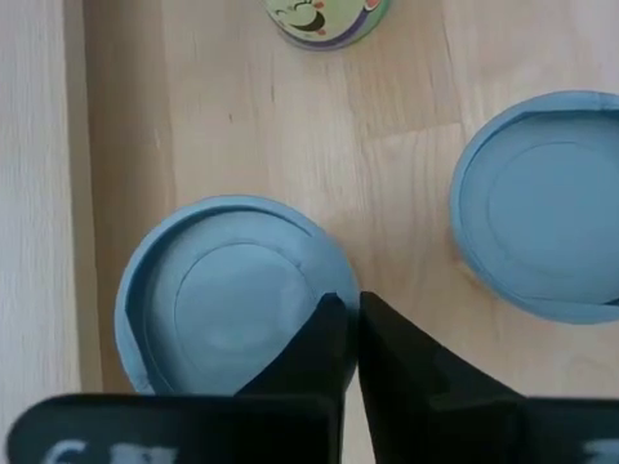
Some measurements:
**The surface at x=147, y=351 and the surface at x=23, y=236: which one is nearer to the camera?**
the surface at x=147, y=351

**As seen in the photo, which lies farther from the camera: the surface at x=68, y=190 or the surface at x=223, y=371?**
the surface at x=68, y=190

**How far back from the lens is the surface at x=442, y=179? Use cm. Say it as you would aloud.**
eighteen centimetres

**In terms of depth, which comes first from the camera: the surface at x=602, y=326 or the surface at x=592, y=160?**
the surface at x=592, y=160

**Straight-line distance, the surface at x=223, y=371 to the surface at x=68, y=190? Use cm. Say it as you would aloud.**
twelve centimetres

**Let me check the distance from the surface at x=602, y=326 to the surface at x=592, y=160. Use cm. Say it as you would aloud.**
eight centimetres

